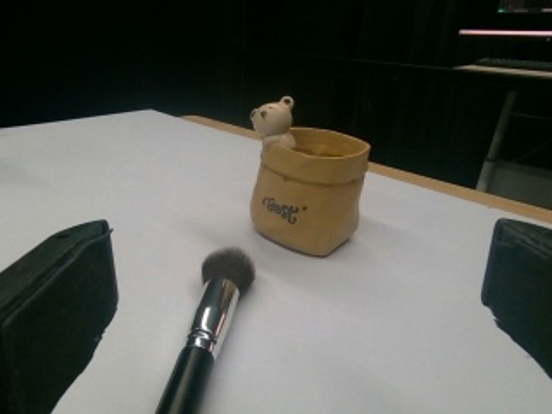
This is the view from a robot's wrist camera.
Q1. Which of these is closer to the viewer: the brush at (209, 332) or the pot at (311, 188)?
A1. brush

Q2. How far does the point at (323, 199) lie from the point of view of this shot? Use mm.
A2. 255

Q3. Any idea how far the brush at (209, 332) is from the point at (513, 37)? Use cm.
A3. 174.6

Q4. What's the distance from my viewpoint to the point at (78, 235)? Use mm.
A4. 76

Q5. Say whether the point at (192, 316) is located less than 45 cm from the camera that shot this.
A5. yes

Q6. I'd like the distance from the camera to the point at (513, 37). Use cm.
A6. 146.3

